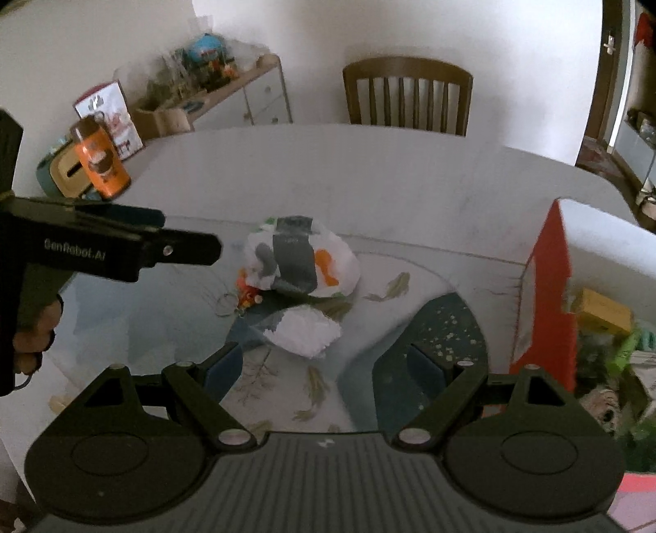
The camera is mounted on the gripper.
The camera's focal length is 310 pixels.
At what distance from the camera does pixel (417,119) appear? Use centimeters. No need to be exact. 98 cm.
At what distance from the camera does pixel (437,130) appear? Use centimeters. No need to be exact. 98 cm.
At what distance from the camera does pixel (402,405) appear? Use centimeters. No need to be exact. 22 cm.
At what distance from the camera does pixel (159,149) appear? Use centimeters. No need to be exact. 64 cm.
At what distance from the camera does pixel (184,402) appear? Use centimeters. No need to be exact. 7 cm.
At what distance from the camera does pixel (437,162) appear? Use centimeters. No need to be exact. 42 cm.
